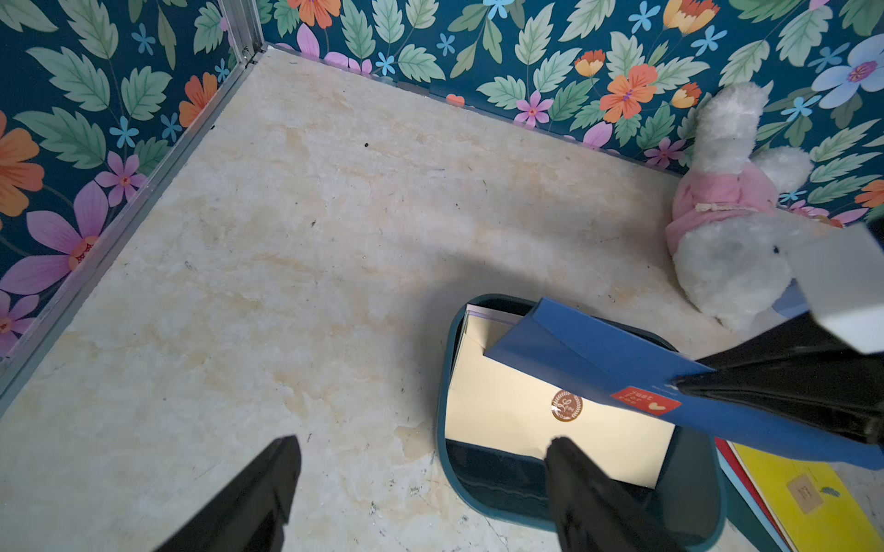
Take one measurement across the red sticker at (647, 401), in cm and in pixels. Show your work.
Actual size ≈ 3.9 cm
Opposite edges: (618, 392), (672, 410)
Size in the image = √((672 - 618)² + (410 - 392)²) = 57 px
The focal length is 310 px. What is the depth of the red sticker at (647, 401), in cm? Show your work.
Depth = focal length · actual size / size in the image = 310 · 3.9 / 57 = 21.2 cm
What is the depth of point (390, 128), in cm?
46.0
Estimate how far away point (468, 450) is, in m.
0.282
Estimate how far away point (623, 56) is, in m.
0.432
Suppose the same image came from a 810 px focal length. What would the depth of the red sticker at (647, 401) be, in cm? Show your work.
Depth = focal length · actual size / size in the image = 810 · 3.9 / 57 = 55.4 cm
